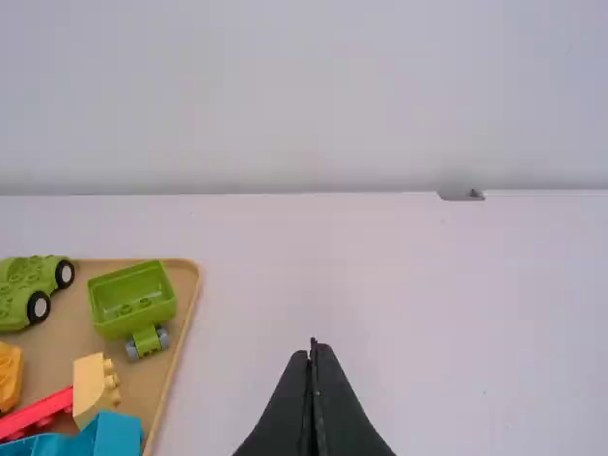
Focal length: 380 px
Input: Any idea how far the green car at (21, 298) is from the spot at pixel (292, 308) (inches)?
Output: 9.5 inches
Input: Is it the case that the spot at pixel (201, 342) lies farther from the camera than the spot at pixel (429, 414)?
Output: yes
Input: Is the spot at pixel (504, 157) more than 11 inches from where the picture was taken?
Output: yes
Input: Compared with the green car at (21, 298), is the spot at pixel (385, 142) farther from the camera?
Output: yes
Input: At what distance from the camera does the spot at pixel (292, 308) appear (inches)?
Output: 14.5 inches
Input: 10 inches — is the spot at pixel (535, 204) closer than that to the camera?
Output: no
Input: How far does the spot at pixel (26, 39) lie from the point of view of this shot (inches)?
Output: 18.7 inches
